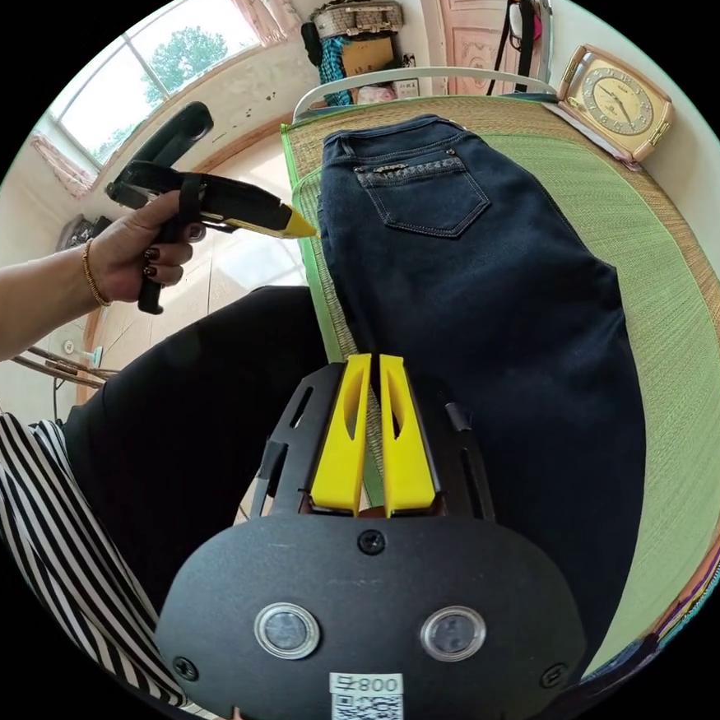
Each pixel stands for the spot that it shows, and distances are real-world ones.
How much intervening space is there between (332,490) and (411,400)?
1.82 inches

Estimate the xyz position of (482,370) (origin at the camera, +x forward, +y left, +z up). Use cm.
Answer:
(17.5, -10.0, -0.9)

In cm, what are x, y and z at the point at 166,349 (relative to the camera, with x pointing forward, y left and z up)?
(18.9, 19.5, 1.1)

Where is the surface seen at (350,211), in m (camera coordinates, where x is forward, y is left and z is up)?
(0.228, 0.013, 0.164)

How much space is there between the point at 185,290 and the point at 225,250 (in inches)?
13.04

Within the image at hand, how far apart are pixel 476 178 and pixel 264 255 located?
3.541 feet

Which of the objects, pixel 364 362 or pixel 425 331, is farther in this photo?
pixel 425 331

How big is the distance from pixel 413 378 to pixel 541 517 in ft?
0.63

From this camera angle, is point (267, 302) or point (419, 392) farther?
point (267, 302)

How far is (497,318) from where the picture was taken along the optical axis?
0.587ft

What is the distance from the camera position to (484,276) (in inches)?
7.45

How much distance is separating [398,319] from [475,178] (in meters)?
0.21

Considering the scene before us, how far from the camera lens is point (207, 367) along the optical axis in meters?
0.19

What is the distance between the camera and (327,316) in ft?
0.69

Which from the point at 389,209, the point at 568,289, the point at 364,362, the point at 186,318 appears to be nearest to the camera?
the point at 364,362

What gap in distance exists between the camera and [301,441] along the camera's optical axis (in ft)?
0.24

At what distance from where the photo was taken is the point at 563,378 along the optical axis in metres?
0.15

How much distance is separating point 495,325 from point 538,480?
141 millimetres

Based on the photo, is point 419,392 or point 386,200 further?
point 386,200

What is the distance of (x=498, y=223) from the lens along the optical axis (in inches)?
7.71

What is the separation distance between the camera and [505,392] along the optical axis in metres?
0.17

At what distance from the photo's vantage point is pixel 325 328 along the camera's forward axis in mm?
210

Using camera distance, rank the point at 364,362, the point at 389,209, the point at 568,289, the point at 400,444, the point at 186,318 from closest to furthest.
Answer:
the point at 400,444 → the point at 364,362 → the point at 568,289 → the point at 389,209 → the point at 186,318
